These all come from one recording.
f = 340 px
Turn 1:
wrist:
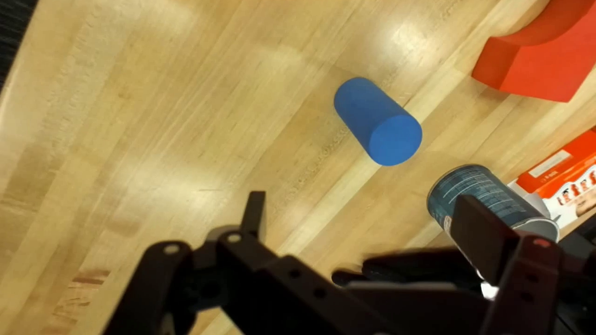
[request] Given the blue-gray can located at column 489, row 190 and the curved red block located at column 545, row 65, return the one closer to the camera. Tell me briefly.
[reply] The curved red block is the nearer one.
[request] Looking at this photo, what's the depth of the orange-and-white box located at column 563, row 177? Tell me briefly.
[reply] About 34.3 centimetres from the camera.
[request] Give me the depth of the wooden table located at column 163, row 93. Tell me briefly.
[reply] Close to 25.5 centimetres.
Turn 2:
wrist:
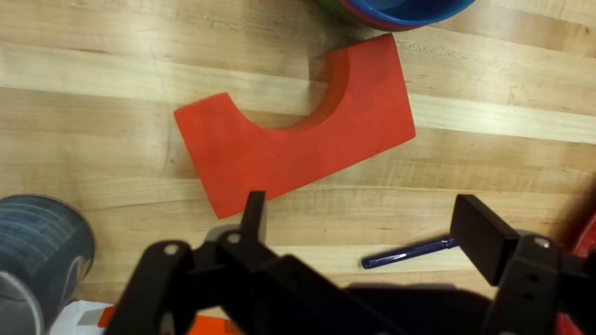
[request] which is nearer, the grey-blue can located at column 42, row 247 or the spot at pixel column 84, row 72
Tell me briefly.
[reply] The grey-blue can located at column 42, row 247 is nearer the lens.
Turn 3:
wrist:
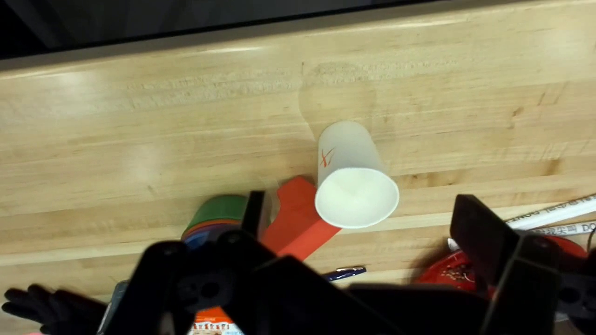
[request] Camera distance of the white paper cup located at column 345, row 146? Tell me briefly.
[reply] That's 31.7 centimetres.
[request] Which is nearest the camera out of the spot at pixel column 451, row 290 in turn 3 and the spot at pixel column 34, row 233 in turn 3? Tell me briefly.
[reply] The spot at pixel column 451, row 290 in turn 3 is nearer.
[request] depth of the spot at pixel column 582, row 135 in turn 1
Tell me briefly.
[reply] It's 35.1 centimetres away.
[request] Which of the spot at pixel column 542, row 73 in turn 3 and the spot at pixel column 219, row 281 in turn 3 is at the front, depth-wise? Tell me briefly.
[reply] Going with the spot at pixel column 219, row 281 in turn 3.
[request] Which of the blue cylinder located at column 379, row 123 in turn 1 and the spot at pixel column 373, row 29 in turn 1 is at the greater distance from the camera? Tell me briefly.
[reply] The spot at pixel column 373, row 29 in turn 1 is the more distant one.
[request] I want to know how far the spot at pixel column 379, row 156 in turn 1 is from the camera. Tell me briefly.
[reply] I'd say 22.6 centimetres.
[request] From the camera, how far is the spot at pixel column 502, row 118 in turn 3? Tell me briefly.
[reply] The depth is 36.5 centimetres.
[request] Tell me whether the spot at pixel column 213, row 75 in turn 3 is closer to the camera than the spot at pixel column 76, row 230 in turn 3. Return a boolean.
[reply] true
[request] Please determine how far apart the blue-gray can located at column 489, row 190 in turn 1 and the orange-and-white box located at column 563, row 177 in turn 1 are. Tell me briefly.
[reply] Approximately 10.1 centimetres.
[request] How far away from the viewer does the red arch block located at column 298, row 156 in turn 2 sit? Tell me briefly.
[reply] The depth is 22.1 centimetres.
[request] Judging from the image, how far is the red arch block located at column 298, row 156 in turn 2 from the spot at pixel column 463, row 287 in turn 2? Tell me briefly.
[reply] Around 24.2 centimetres.
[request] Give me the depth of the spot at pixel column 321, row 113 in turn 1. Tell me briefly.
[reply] I'd say 28.7 centimetres.
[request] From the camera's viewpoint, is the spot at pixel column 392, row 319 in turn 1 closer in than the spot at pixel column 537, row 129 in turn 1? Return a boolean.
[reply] true
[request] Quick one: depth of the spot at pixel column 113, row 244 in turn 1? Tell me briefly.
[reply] The depth is 32.2 centimetres.
